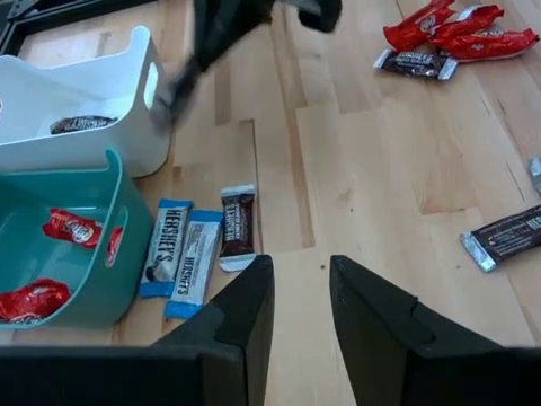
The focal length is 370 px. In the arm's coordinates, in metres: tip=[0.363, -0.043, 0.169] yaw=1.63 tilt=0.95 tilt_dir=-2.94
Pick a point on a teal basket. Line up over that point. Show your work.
Teal basket: at (12, 254)
Spot straight below the gripper: (333, 369)
Offset right in the image ≈ -0.301 m
Offset up in the image ≈ 0.111 m
Image right, in the arm's axes = (cos(yaw), sin(yaw)) = (cos(1.63), sin(1.63)) = (-0.059, 0.998)
Image up, in the arm's axes = (-sin(yaw), cos(yaw)) = (-0.998, -0.059)
Move = offset right × image right + offset up × image up = -0.301 × (-0.059, 0.998) + 0.111 × (-0.998, -0.059) = (-0.093, -0.307) m
Target = tip + move = (0.363, -0.043) + (-0.093, -0.307) = (0.270, -0.350) m
Distance to move = √((-0.093)² + (-0.307)²) = 0.321 m
Lined up before moving (within 0.02 m)? 0.321 ≥ 0.02, so no
